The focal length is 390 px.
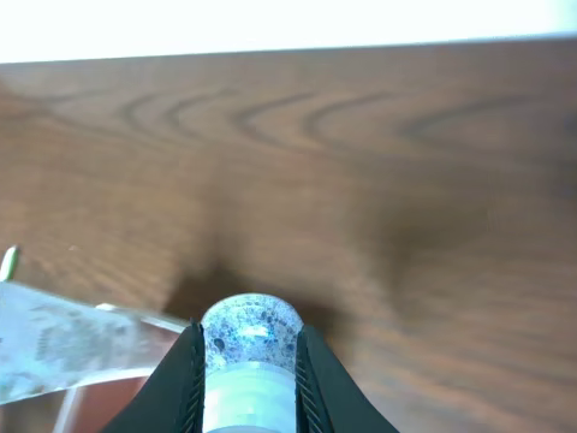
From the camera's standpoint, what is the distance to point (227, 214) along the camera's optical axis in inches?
17.49

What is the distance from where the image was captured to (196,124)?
0.506 meters

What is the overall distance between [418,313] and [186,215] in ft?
0.902

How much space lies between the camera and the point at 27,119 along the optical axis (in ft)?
2.119

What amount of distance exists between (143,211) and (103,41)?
0.302 m

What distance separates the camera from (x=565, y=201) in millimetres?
342

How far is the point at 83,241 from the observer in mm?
507

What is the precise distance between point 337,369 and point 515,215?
0.334 metres

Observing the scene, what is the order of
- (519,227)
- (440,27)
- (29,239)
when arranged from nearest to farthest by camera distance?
(519,227) → (440,27) → (29,239)

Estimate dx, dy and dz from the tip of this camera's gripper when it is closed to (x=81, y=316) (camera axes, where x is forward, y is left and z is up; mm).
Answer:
(189, 150, -43)

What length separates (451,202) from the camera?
1.214 feet

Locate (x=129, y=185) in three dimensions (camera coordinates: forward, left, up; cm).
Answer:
(51.1, 21.7, 4.2)

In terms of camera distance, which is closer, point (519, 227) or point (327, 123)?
point (519, 227)

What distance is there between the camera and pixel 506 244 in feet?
1.131

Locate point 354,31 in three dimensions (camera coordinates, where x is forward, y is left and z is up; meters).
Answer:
(0.441, -0.072, 0.206)

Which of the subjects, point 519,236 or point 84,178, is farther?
point 84,178

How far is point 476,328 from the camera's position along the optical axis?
1.086 feet

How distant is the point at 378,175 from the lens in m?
0.401

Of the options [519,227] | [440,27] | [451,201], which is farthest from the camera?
[440,27]

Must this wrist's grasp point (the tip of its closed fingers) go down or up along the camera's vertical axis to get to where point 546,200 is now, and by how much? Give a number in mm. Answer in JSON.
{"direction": "up", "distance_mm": 48}

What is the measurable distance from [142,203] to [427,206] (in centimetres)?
33.9

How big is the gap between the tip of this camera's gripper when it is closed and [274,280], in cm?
30.7

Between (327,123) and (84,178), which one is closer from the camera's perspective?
(327,123)

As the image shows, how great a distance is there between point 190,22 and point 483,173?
1.271 ft

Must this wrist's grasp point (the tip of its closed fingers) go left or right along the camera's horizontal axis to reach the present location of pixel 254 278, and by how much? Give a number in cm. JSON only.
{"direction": "left", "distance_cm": 2.8}

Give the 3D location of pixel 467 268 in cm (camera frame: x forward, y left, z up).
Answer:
(34.8, -15.1, -4.5)
